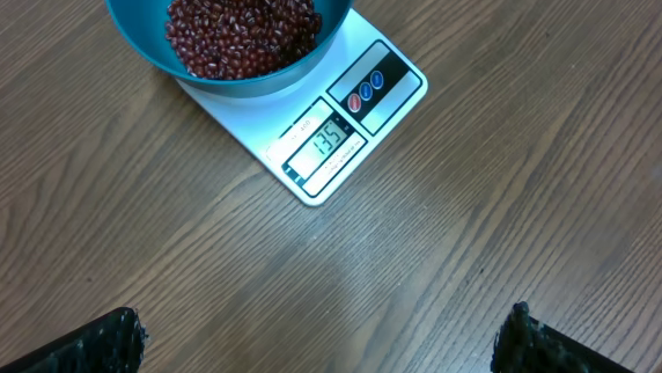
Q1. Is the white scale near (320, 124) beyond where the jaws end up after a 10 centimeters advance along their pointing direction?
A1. Yes

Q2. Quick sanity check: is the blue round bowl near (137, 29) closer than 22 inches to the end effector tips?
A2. Yes

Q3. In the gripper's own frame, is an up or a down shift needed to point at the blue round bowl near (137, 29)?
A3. Up

